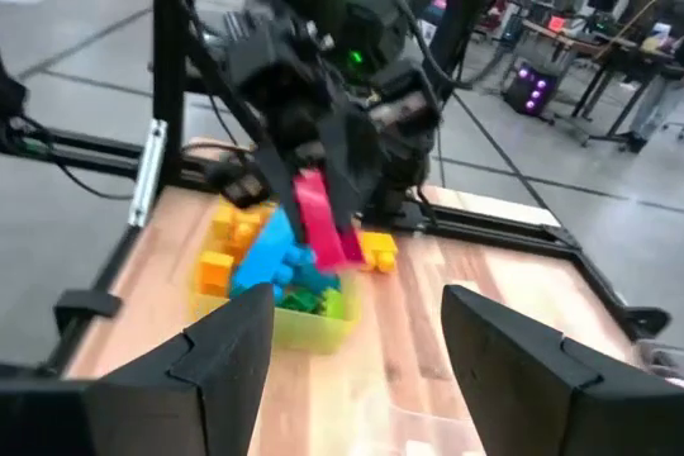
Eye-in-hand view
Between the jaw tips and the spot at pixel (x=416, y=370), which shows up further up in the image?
The jaw tips

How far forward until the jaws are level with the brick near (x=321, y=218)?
139 mm

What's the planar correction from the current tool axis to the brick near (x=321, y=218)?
10 mm to the left / 25 mm down

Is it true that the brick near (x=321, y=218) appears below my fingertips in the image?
No

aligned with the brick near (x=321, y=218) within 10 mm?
No

